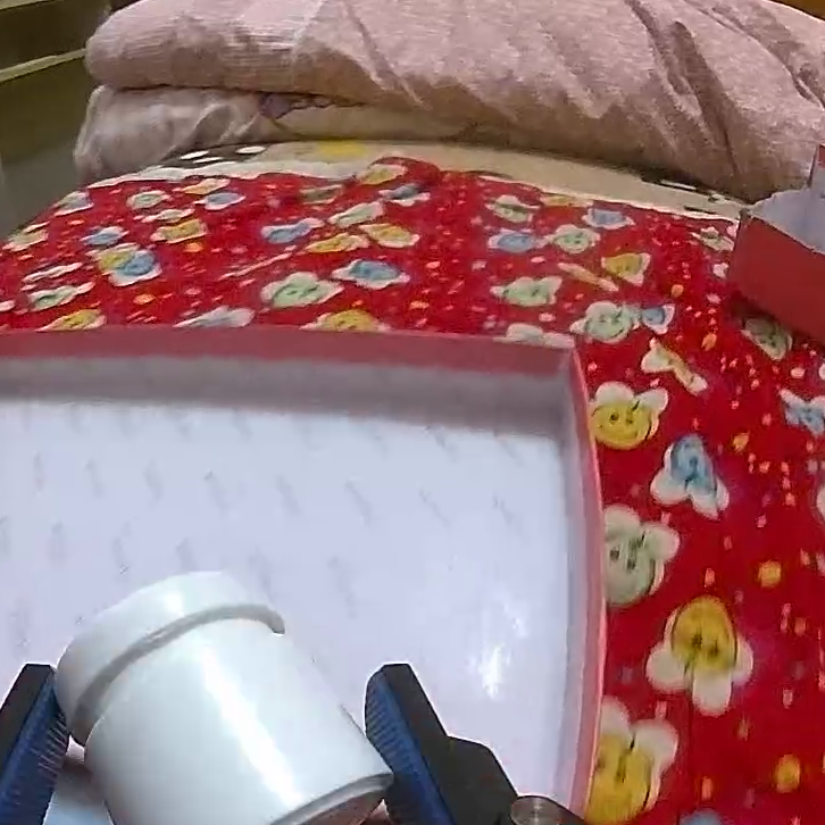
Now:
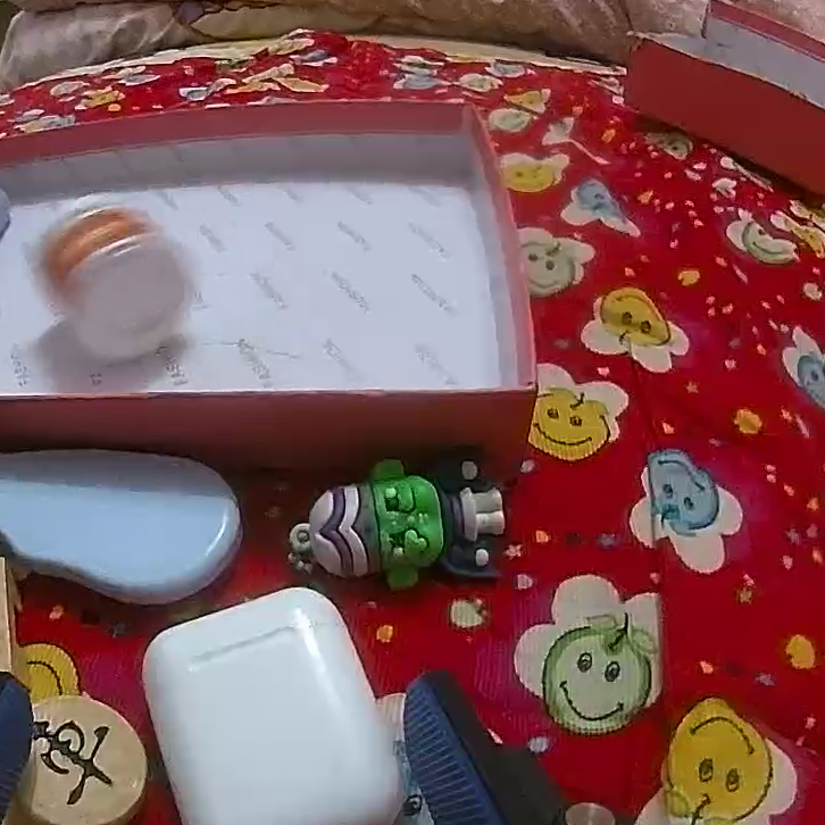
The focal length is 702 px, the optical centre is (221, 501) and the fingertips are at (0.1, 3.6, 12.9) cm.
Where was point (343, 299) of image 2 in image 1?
[416, 604]
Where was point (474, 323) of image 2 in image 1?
[545, 643]
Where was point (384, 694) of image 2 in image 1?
out of view
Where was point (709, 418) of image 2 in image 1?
[752, 767]
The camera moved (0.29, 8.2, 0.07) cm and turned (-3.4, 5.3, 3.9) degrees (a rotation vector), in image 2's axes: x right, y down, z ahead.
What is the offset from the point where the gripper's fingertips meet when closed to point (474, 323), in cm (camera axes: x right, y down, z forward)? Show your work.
Same point in image 1: (545, 643)
Lens distortion: too large to triangulate
Depth by eye ≈ 20.3 cm
Right of the camera ≈ 7.9 cm
Down from the camera ≈ -5.5 cm
From the fingertips = (right, down, depth) − fingertips = (7.9, -5.5, 20.3) − (0.1, 3.6, 12.9) = (7.8, -9.1, 7.4) cm
Between the fingers? no
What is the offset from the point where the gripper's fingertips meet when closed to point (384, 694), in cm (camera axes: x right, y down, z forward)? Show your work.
Same point in image 1: out of view, so can't triangulate
Depth by eye ≈ 14.3 cm
Right of the camera ≈ 3.5 cm
Down from the camera ≈ 4.1 cm
From the fingertips = (right, down, depth) − fingertips = (3.5, 4.1, 14.3) − (0.1, 3.6, 12.9) = (3.4, 0.5, 1.4) cm
Between the fingers? maybe
